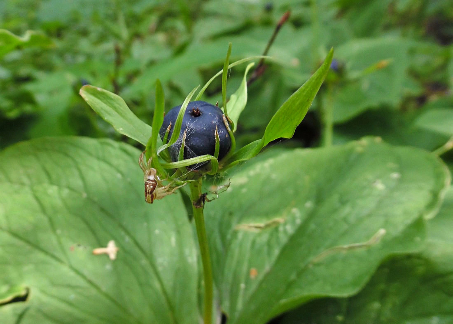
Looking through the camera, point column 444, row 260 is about 0.13 m away.
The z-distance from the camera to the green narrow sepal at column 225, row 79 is 0.08 m.
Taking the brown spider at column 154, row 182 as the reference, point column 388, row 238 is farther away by 0.04 m.
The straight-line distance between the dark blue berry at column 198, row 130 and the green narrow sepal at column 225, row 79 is 0.01 m.
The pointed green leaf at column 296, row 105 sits 0.08 m from the camera.
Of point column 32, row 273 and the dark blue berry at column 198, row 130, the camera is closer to the dark blue berry at column 198, row 130.
